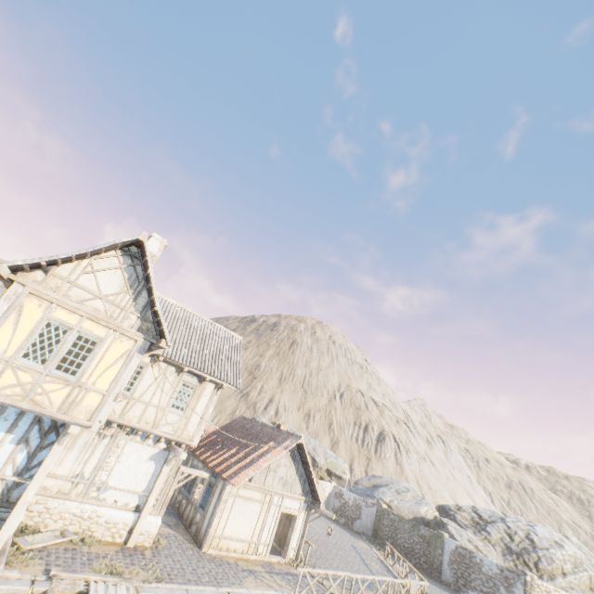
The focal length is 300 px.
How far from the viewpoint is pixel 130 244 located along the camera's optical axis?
10289mm

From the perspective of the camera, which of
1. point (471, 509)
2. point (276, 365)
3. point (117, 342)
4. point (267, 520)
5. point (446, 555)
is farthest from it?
point (276, 365)

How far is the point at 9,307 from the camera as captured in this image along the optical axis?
844 cm

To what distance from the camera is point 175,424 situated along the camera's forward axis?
1341cm

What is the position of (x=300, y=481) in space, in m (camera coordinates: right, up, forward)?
(0.19, -10.61, 17.11)

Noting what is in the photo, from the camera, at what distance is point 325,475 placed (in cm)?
3569

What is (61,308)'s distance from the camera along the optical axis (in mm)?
9172

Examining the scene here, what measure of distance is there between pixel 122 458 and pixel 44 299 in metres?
7.65

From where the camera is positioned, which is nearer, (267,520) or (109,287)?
(109,287)

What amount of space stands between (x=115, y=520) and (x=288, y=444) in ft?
26.9

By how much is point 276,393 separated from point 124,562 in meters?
57.8

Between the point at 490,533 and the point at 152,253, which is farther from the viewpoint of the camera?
the point at 490,533

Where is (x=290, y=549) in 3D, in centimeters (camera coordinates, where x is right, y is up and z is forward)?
(-38, -1377, 1617)

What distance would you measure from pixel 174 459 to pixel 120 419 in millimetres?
2890

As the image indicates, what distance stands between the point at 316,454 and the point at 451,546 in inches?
670

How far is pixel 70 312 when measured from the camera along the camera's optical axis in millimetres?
9281

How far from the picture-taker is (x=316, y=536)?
22797 millimetres

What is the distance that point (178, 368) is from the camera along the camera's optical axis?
1384 cm

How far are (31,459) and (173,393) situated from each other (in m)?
4.96

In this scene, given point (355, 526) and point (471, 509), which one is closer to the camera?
point (355, 526)

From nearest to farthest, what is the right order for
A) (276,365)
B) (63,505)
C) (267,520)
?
(63,505) < (267,520) < (276,365)

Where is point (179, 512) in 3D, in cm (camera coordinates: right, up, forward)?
(-658, -1209, 1664)

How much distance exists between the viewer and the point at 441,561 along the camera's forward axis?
2412cm
